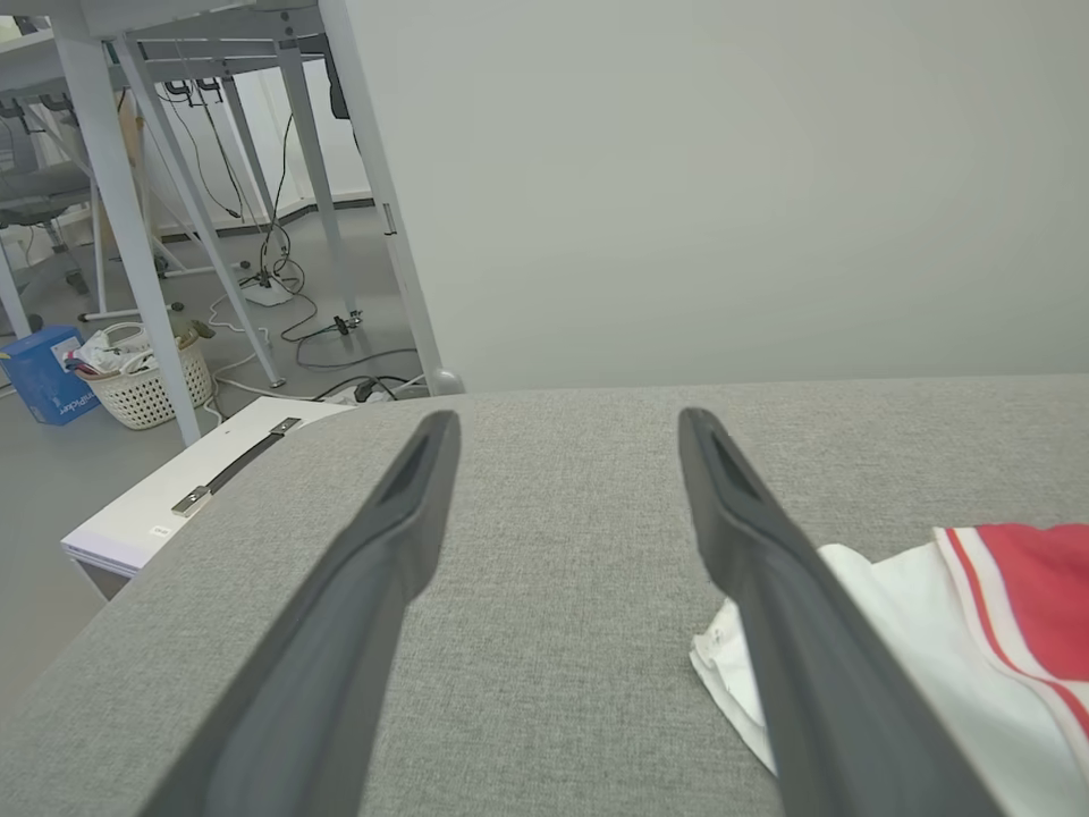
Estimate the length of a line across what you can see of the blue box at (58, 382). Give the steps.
Real span ≈ 20.7 cm
Opposite edges: (32, 335), (77, 416)
Span in pixels = sqrt((77 - 32)^2 + (416 - 335)^2) = 93 px
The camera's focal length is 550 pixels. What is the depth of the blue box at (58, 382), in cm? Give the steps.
Depth = focal length * real span / span in pixels = 550 * 20.7 / 93 = 122.4 cm
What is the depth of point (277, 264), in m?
2.098
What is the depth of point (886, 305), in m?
0.535
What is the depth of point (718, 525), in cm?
8.0
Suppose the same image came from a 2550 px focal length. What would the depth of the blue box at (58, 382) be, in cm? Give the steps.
Depth = focal length * real span / span in pixels = 2550 * 20.7 / 93 = 567.6 cm
